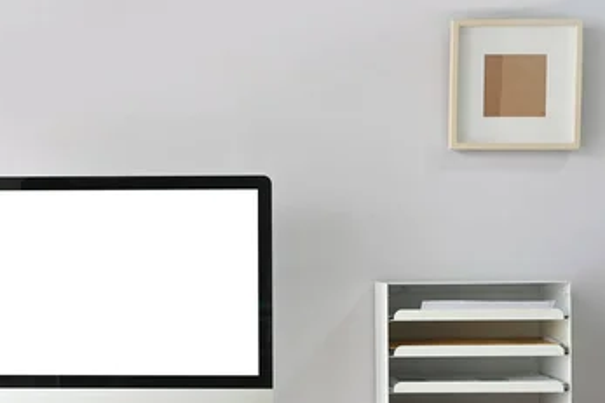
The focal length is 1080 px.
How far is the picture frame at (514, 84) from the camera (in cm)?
226.0
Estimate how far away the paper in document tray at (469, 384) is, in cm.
207.3
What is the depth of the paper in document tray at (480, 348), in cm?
208.0
